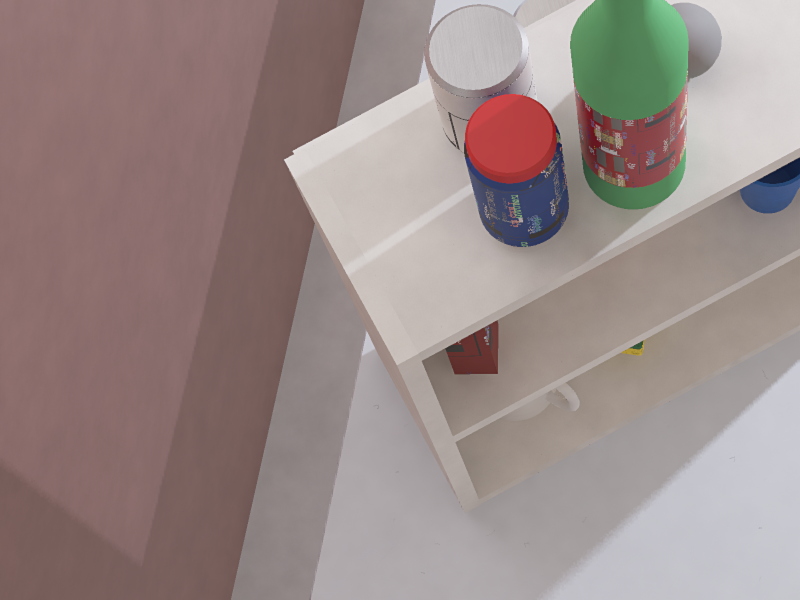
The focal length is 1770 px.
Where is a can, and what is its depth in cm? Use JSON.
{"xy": [476, 63], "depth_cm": 123.7}
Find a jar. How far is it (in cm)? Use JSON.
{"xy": [517, 170], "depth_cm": 118.5}
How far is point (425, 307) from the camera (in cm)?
129.8
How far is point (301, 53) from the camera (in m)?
2.36
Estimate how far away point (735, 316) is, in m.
1.73
